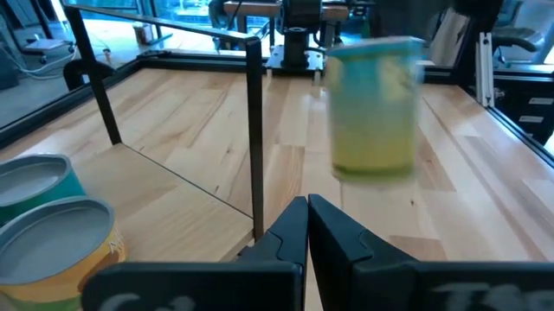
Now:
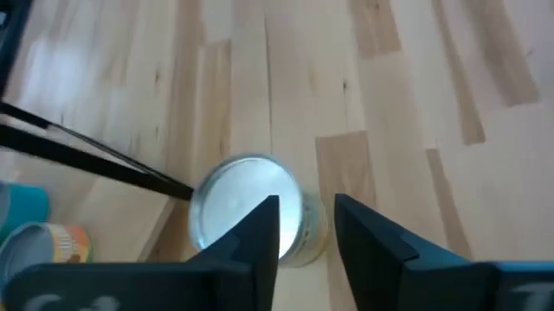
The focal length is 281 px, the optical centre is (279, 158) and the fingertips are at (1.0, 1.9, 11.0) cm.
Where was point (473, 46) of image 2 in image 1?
[517, 206]
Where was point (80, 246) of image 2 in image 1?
[122, 248]
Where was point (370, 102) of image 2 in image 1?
[438, 220]
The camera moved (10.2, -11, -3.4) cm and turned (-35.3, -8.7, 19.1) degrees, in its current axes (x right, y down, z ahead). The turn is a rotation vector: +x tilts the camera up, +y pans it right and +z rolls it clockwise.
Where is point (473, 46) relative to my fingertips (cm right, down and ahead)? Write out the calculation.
In image 1: (517, 206)
Lens distortion: small
With the camera's turn undone = (517, 206) rotated by (35.3, 8.7, -19.1) degrees = (638, -115)
Shift in x = 638 - 473 = 165 px
Pixels from centre = 638 - 279 = 359 px
Depth = (focal length * move right - pixels from centre * move ahead) / shift = (281 * 10.2 - 359 * (-3.4)) / 165 = (2866.2 - (-1220.6)) / 165 = 4086.8 / 165 = 24.8 cm
Right of the camera ~ 17.4 cm
Down from the camera ~ -10.1 cm
From the fingertips = (right, down, depth) - fingertips = (17.4, -10.1, 24.8) - (1.0, 1.9, 11.0) = (16.4, -12.0, 13.8) cm
Between the fingers? no
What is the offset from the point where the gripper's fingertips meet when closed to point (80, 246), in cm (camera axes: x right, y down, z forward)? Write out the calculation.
In image 1: (122, 248)
Lens distortion: small
With the camera's turn undone = (122, 248) rotated by (35.3, 8.7, -19.1) degrees = (186, 108)
Shift in y = 108 - 246 = -138 px
Pixels from centre = 108 - 158 = -50 px
Depth = (focal length * move down - pixels from centre * move ahead) / shift = (281 * (-11) - (-50) * (-3.4)) / (-138) = (-3091 - 170) / (-138) = -3261 / (-138) = 23.6 cm
Right of the camera ~ -17.0 cm
Down from the camera ~ 7.5 cm
From the fingertips = (right, down, depth) - fingertips = (-17.0, 7.5, 23.6) - (1.0, 1.9, 11.0) = (-18.0, 5.6, 12.6) cm
Between the fingers? no
